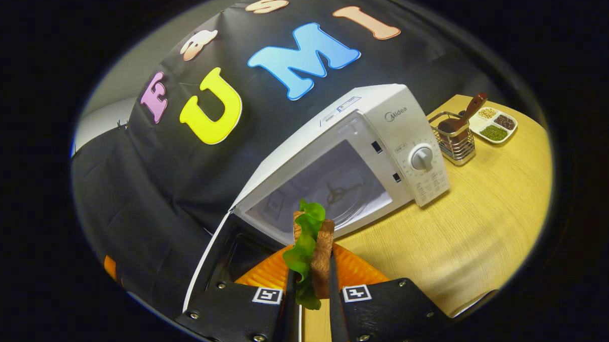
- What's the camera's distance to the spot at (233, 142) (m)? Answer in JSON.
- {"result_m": 0.585}
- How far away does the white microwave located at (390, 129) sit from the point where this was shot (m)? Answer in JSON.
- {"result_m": 0.180}
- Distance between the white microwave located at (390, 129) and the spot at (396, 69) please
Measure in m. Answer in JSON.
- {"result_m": 0.494}
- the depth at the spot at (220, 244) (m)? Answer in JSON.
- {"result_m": 0.207}
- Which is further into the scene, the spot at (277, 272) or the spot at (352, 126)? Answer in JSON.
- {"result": "spot at (352, 126)"}
